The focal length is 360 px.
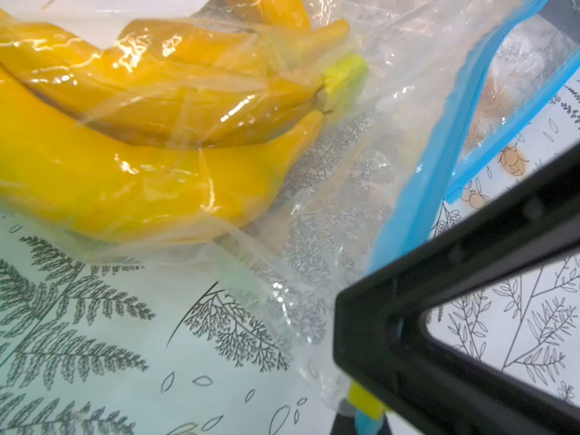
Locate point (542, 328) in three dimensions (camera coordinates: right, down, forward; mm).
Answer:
(125, 52, 161)

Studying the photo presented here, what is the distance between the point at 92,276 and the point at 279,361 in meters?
0.08

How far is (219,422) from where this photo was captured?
0.462ft

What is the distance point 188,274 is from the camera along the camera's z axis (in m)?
0.17

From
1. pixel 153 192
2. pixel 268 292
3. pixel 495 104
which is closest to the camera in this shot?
pixel 153 192

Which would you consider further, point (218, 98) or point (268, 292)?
point (268, 292)

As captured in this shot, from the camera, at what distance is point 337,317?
0.259 ft

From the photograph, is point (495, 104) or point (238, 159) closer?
point (238, 159)

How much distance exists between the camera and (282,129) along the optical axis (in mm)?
145

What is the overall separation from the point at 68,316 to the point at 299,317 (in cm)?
8.7

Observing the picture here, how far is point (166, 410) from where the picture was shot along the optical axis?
142 millimetres

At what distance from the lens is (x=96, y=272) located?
164 mm

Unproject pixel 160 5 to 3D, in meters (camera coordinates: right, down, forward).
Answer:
(-0.040, -0.063, 0.122)

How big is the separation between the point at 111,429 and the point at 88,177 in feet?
0.27

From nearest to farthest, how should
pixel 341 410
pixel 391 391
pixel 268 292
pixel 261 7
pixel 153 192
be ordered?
1. pixel 391 391
2. pixel 341 410
3. pixel 153 192
4. pixel 261 7
5. pixel 268 292

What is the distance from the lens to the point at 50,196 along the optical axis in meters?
0.12

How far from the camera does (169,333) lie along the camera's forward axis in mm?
154

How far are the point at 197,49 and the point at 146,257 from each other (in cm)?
8.6

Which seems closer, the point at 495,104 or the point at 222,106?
the point at 222,106

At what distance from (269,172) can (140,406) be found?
91 mm

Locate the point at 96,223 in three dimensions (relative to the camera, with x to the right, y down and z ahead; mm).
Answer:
(-56, 1, 121)

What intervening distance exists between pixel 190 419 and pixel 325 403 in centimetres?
4.9

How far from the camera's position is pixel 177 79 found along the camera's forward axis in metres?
0.12
